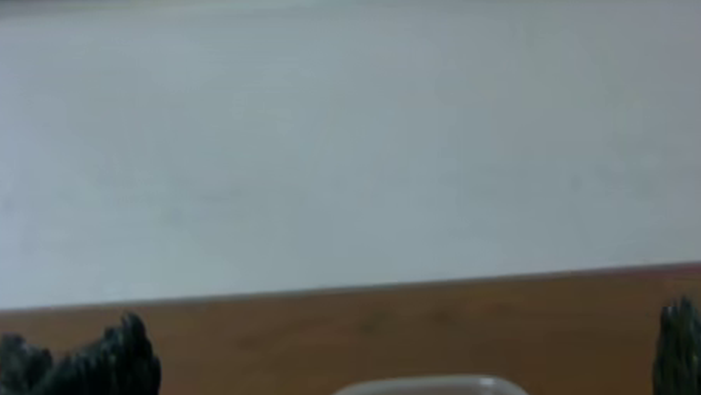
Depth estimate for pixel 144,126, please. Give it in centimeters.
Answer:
60.6cm.
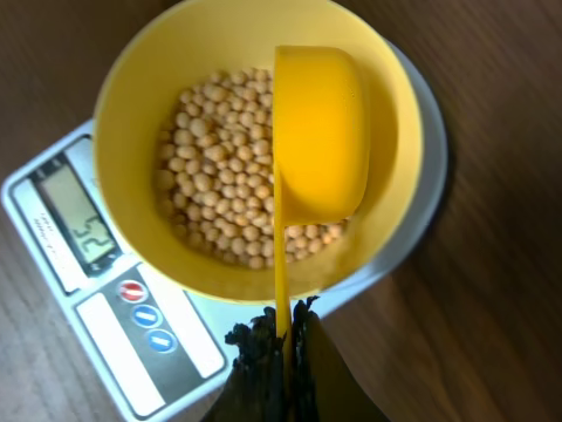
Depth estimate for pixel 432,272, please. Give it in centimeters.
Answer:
21.5cm.
